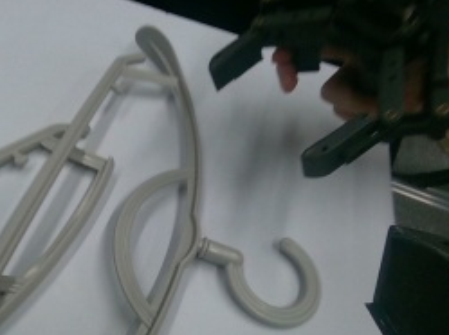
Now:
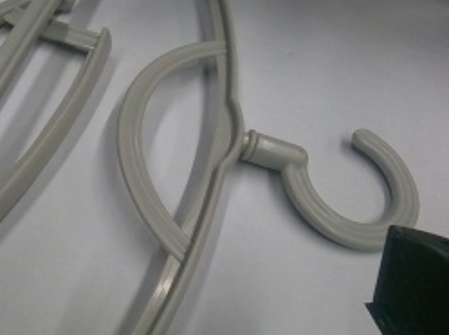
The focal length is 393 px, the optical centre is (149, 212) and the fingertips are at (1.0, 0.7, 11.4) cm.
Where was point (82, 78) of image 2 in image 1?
[94, 189]
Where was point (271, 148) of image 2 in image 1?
[217, 251]
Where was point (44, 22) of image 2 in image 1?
[73, 147]
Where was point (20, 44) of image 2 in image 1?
[59, 161]
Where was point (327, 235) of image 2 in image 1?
[254, 315]
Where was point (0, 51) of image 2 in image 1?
[45, 166]
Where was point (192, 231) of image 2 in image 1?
[157, 307]
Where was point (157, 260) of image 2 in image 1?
[132, 328]
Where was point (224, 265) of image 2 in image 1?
out of view
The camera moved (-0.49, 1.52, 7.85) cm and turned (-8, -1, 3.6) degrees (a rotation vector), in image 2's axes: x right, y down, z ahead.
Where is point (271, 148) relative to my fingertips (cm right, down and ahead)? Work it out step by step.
Same point in image 1: (217, 251)
Lens distortion: small
Corrected for the turn = (217, 251) rotated by (8, 1, -3.6) degrees = (224, 192)
Disparity in x = 224 − 271 = -47 px
Pixels from centre = 224 − 149 = 75 px
Depth = (focal length × move right − pixels from centre × move ahead) ÷ disparity = (393 × (-0.49) − 75 × 7.85) ÷ (-47) = (-192.57 − 588.75) ÷ (-47) = -781.32 ÷ (-47) = 16.6 cm
Right of the camera = (x − centre x) × depth ÷ focal length = (271 − 149) × 16.6 ÷ 393 = 5.2 cm
Down from the camera = (y − centre y) × depth ÷ focal length = (148 − 212) × 16.6 ÷ 393 = -2.7 cm
From the fingertips = (right, down, depth) − fingertips = (5.2, -2.7, 16.6) − (1.0, 0.7, 11.4) = (4.2, -3.4, 5.2) cm
If I closed now, would that point be between the fingertips? no
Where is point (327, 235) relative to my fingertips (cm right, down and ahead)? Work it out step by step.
Same point in image 1: (254, 315)
Lens distortion: small
Corrected for the turn = (254, 315) rotated by (8, 1, -3.6) degrees = (263, 252)
Disparity in x = 263 − 327 = -64 px
Pixels from centre = 263 − 149 = 114 px
Depth = (focal length × move right − pixels from centre × move ahead) ÷ disparity = (393 × (-0.49) − 114 × 7.85) ÷ (-64) = (-192.57 − 894.9) ÷ (-64) = -1087.47 ÷ (-64) = 17.0 cm
Right of the camera = (x − centre x) × depth ÷ focal length = (327 − 149) × 17.0 ÷ 393 = 7.7 cm
Down from the camera = (y − centre y) × depth ÷ focal length = (235 − 212) × 17.0 ÷ 393 = 1.0 cm
From the fingertips = (right, down, depth) − fingertips = (7.7, 1.0, 17.0) − (1.0, 0.7, 11.4) = (6.7, 0.3, 5.6) cm
If I closed now, would that point be between the fingertips? no
